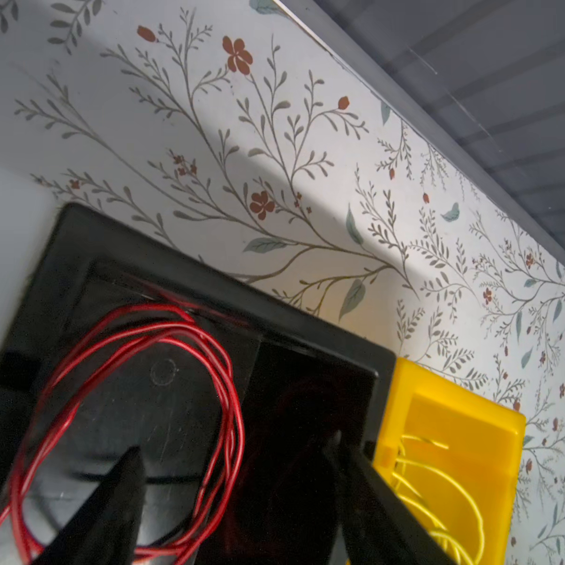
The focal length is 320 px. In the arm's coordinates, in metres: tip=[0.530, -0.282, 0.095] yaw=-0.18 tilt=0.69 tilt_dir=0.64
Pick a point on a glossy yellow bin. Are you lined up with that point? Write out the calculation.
Glossy yellow bin: at (464, 442)
Spot straight below the gripper: (166, 397)
Offset right in the image ≈ 0.157 m
Offset up in the image ≈ -0.035 m
Image right, in the arm's axes = (cos(yaw), sin(yaw)) = (cos(-0.18), sin(-0.18)) = (0.984, -0.179)
Image up, in the arm's axes = (-sin(yaw), cos(yaw)) = (0.179, 0.984)
Move = offset right × image right + offset up × image up = 0.157 × (0.984, -0.179) + (-0.035) × (0.179, 0.984) = (0.148, -0.063) m
Target = tip + move = (0.530, -0.282) + (0.148, -0.063) = (0.678, -0.345) m
Length of the move = √(0.148² + (-0.063)²) = 0.161 m
Lined up (within 0.02 m)? 0.161 ≥ 0.02, so no
